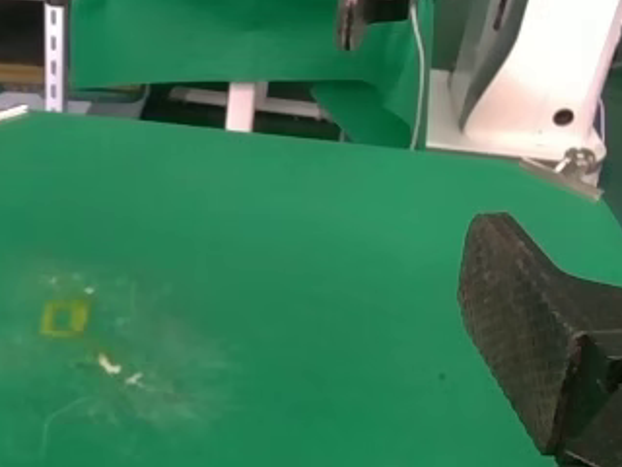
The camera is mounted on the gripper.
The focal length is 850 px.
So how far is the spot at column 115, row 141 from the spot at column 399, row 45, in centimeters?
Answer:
Around 78.6 centimeters.
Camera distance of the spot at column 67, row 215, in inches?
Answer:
26.8 inches.
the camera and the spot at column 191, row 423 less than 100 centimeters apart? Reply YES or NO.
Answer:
YES.
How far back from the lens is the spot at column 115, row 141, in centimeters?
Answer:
77.8 centimeters.
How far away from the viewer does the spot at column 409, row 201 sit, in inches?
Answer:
Maybe 31.0 inches.
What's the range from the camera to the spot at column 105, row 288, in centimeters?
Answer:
62.0 centimeters from the camera.
